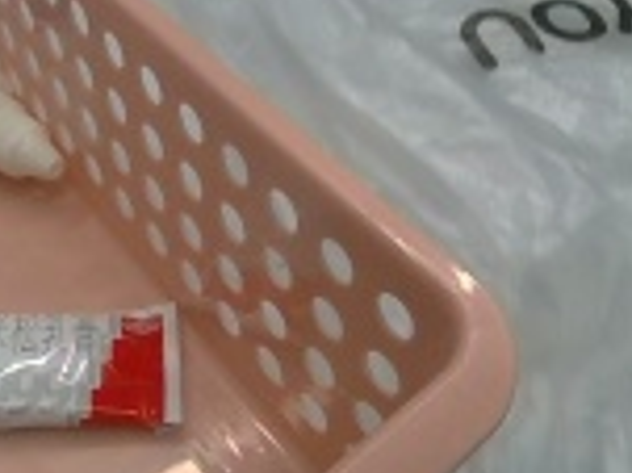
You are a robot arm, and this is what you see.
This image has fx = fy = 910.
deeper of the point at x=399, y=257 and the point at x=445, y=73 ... point at x=445, y=73
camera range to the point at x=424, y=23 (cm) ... 32
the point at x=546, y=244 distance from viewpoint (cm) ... 25
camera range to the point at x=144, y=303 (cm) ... 23
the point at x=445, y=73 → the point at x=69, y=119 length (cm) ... 13
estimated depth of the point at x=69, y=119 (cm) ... 24
